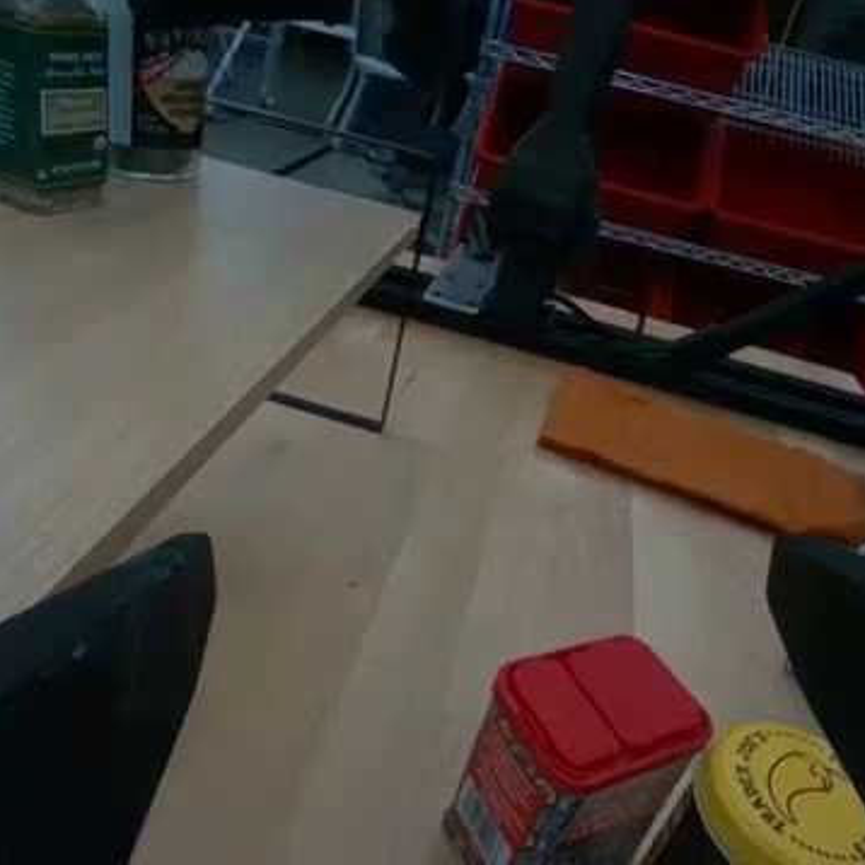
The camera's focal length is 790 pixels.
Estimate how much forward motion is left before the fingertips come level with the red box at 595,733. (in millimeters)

97 mm forward.

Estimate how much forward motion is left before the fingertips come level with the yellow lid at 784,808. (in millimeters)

55 mm forward.

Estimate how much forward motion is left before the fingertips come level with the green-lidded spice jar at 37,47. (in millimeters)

241 mm forward.

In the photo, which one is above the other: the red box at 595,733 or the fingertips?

In the photo, the fingertips are above the red box at 595,733.

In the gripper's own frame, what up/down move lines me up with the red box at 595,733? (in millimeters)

Go 111 mm down.

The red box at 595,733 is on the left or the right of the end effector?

Hmm, right.

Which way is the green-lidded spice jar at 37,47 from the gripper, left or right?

Easy: left.

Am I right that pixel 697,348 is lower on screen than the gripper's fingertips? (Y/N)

N.

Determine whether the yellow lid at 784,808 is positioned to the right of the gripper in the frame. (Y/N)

Y.

